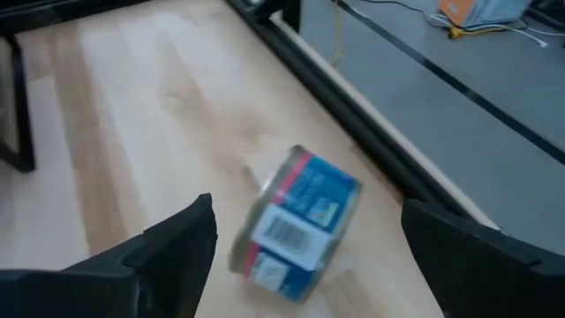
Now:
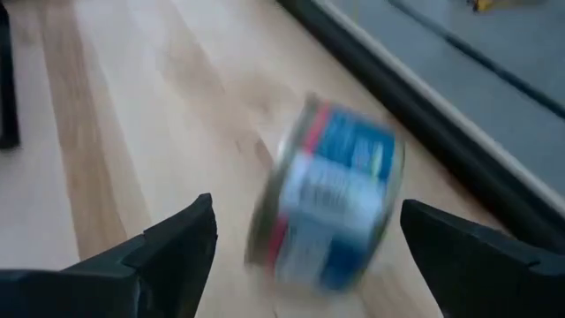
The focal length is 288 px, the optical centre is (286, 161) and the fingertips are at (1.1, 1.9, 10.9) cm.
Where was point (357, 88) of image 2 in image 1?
[331, 124]
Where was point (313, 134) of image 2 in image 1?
[292, 177]
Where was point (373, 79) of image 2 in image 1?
[343, 117]
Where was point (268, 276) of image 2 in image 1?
[245, 283]
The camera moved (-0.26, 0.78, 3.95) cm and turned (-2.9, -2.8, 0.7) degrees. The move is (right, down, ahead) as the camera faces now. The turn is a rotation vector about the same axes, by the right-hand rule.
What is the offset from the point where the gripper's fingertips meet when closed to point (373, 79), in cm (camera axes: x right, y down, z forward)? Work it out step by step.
Match in image 1: (343, 117)
Lens distortion: small
Without the rotation = (343, 117) rotated by (2.9, 2.8, -0.7) degrees = (358, 101)
Parallax in y = 101 − 79 = 22 px
Pixels from centre = 101 − 161 = -60 px
Depth = (focal length × move down − pixels from centre × move ahead) ÷ parallax = (288 × 0.78 − (-60) × 3.95) ÷ 22 = (224.64 − (-237)) ÷ 22 = 461.64 ÷ 22 = 21.0 cm
Right of the camera = (x − centre x) × depth ÷ focal length = (373 − 286) × 21.0 ÷ 288 = 6.3 cm
Down from the camera = (y − centre y) × depth ÷ focal length = (79 − 161) × 21.0 ÷ 288 = -6.0 cm
Offset = (right, down, depth) − fingertips = (6.3, -6.0, 21.0) − (1.1, 1.9, 10.9) = (5.2, -7.9, 10.1) cm
Between the fingers? no
